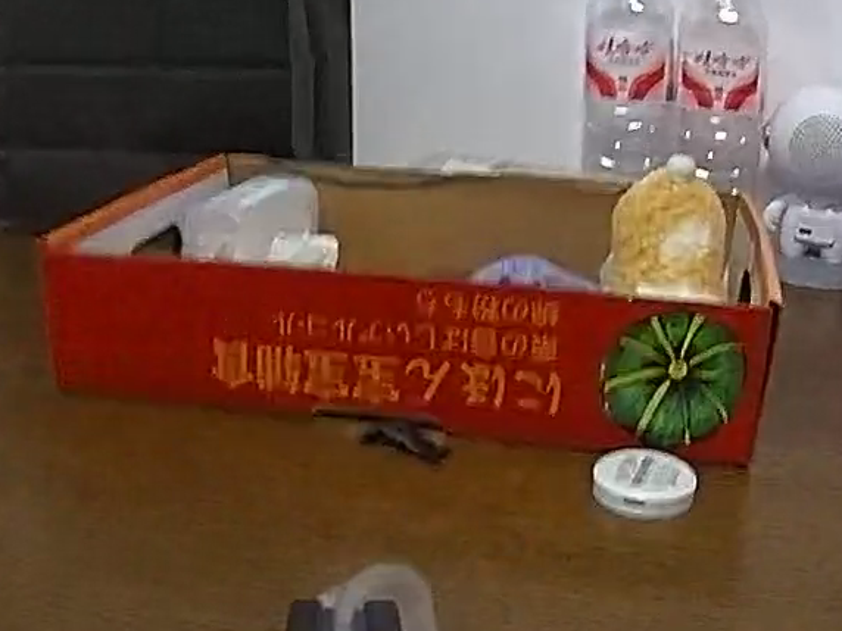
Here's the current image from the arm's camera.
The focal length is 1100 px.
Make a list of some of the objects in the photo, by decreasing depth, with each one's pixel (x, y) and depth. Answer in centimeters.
1. red cardboard box: [402, 328], 45.5 cm
2. white round lid: [645, 484], 40.5 cm

